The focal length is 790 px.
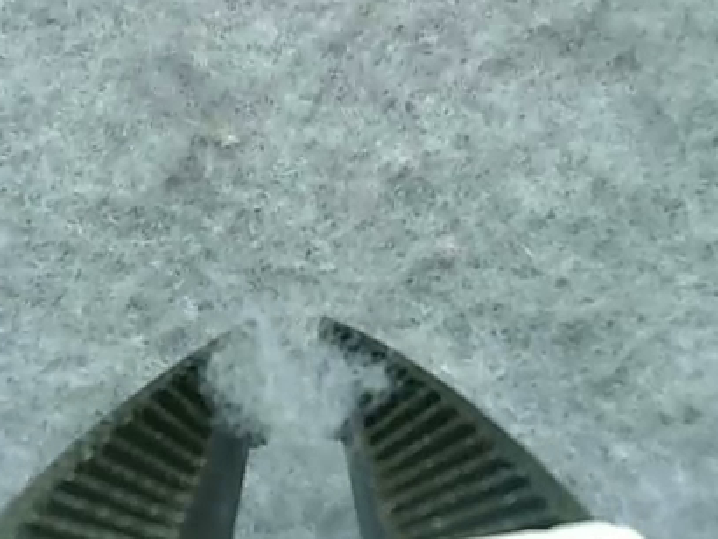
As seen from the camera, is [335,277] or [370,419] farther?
[335,277]

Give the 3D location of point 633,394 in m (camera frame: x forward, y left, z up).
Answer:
(0.144, -0.048, -0.022)

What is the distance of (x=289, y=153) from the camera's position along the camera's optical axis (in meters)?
0.154

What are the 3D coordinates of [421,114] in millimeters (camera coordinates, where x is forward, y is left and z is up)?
(154, -12, 30)

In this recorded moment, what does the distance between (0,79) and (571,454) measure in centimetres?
13.4

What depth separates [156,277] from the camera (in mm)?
151

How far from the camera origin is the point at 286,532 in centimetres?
14.2

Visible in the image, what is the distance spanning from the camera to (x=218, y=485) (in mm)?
108

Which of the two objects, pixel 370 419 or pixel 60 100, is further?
pixel 60 100

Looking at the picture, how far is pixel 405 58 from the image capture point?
156 mm

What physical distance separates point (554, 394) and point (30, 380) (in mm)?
97

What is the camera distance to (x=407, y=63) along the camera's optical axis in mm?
156

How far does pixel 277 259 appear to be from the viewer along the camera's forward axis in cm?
15.1

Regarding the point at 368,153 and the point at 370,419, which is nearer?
the point at 370,419

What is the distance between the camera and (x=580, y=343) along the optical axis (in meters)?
0.146

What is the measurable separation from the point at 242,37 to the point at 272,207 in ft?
0.120

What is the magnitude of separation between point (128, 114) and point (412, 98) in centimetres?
5.7

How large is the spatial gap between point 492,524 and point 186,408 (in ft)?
0.151

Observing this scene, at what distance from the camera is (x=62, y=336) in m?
0.150

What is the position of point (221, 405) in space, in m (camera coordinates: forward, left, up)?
(0.117, 0.020, -0.020)

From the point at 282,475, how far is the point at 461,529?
61mm
